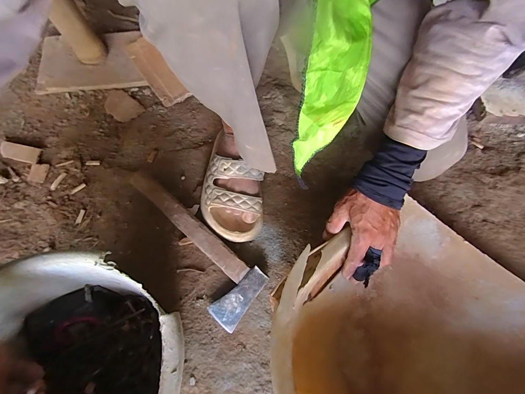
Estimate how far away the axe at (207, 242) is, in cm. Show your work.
Edges: (129, 181), (259, 293)
Actual size ≈ 29.8 cm
Size in the image = √((259 − 129)² + (293 − 181)²) = 172 px
Focal length ≈ 280 px
Distance = focal length × actual size / size in the image = 280 × 29.8 / 172 = 48.5 cm
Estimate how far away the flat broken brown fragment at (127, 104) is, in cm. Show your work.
Edges: (108, 93), (138, 116)
Actual size ≈ 8.8 cm
Size in the image = √((138 − 108)² + (116 − 93)²) = 38 px
Distance = focal length × actual size / size in the image = 280 × 8.8 / 38 = 64.8 cm
